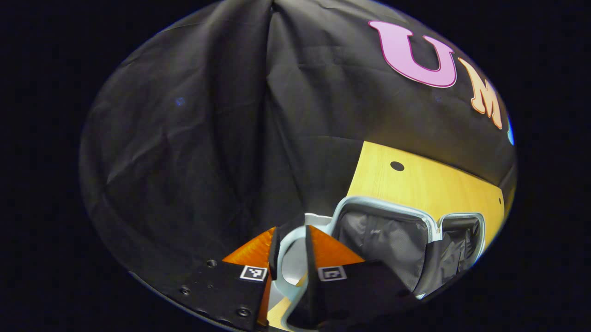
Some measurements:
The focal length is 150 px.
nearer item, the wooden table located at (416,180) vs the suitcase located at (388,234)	the suitcase
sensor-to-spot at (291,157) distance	67cm
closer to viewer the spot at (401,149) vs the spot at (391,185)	the spot at (391,185)
